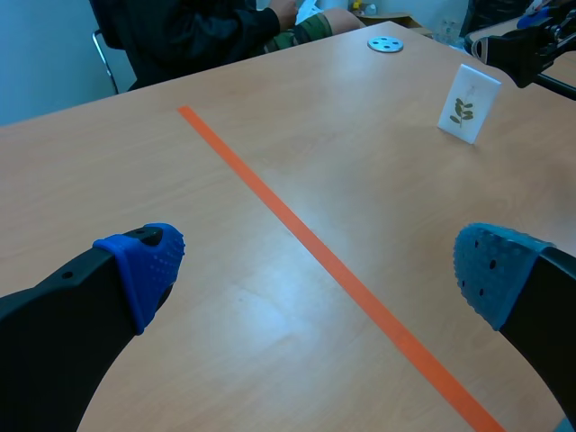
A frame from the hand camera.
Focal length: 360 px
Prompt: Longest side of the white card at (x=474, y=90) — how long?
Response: Maybe 8.9 cm.

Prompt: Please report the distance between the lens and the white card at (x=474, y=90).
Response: Its depth is about 47.2 cm.

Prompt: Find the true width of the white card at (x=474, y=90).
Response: That'd be about 5.8 cm.

